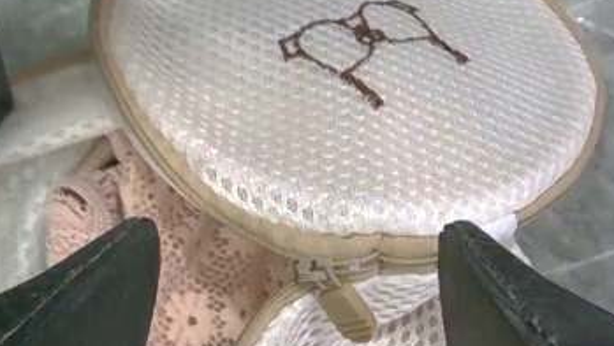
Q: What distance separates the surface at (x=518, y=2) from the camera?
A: about 0.251 meters
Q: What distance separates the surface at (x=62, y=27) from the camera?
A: about 0.277 meters
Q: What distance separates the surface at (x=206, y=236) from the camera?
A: about 0.211 meters
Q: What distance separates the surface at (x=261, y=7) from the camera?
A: about 0.224 meters
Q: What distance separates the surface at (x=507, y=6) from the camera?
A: about 0.248 meters
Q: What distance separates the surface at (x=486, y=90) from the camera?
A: about 0.220 meters
